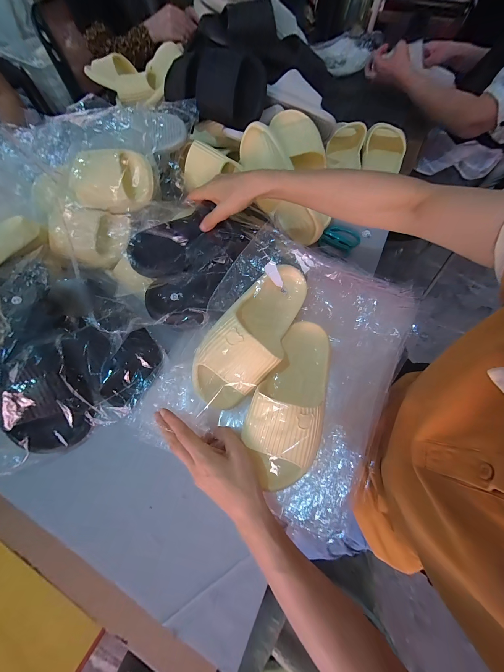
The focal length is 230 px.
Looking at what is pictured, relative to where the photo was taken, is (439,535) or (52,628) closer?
(439,535)

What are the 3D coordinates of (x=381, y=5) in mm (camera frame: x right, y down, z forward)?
(568, -1455, 1014)

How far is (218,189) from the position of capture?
0.369 metres

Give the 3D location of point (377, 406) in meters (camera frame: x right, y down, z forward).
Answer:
(0.186, 0.105, 0.344)

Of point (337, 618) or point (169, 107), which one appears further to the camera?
point (169, 107)

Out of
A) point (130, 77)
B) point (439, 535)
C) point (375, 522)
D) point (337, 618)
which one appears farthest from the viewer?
point (130, 77)

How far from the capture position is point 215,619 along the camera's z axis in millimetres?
271

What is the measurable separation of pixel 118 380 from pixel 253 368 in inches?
8.41

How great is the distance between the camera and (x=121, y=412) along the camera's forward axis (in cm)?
35.5

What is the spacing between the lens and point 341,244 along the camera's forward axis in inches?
20.06

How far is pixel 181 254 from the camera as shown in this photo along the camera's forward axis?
40.1 centimetres

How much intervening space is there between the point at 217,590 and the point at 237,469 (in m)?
0.153

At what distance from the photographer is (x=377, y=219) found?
0.340 metres

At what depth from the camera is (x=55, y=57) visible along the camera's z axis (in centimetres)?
99.5

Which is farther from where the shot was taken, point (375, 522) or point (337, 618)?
point (375, 522)

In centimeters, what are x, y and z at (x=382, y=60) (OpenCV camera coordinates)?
(40.5, -85.4, 71.6)

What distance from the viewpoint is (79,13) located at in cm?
101.5

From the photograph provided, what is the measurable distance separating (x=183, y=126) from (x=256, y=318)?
46.6 cm

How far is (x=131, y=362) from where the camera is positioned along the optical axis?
0.365m

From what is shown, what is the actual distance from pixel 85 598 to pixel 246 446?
0.273m

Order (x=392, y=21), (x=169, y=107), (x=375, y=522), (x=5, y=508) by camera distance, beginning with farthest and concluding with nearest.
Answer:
1. (x=392, y=21)
2. (x=169, y=107)
3. (x=375, y=522)
4. (x=5, y=508)

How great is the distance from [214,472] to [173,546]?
0.130 meters

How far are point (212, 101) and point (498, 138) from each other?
2.758 feet
